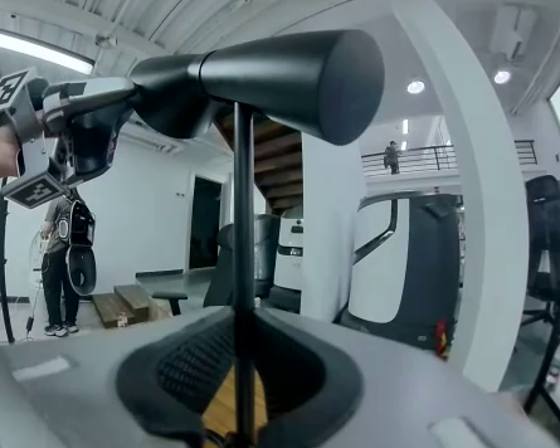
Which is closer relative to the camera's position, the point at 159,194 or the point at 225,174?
the point at 159,194

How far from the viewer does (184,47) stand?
51.90 inches

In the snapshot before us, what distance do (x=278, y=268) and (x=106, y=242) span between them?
272.0cm

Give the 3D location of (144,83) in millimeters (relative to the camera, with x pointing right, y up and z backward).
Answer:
(-148, 161, -149)

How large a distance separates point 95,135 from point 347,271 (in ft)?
7.01

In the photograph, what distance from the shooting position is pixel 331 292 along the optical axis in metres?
1.47

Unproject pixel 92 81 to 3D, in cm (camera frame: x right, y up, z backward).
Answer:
(-18.9, 15.2, -10.8)

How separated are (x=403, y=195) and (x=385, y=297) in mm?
626

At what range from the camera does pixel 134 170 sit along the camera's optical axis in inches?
102.70

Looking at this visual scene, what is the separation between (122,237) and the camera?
2.48 meters

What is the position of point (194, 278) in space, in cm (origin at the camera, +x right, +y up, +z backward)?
(-158.5, -105.9, -328.5)

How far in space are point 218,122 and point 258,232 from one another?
160.4 centimetres

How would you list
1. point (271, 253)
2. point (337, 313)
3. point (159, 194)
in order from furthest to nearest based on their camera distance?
1. point (159, 194)
2. point (271, 253)
3. point (337, 313)

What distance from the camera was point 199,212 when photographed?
375.8 cm

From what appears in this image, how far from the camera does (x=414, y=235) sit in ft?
3.42

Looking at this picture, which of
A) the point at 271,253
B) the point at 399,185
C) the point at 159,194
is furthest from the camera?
the point at 399,185

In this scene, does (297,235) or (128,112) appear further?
(297,235)

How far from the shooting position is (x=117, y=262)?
2.39m

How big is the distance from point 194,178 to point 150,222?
131.3cm

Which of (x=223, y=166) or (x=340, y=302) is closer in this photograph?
(x=340, y=302)

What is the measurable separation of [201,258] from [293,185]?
2.45 meters

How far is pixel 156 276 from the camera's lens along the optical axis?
9.794 ft

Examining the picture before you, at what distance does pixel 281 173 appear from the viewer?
2984 mm
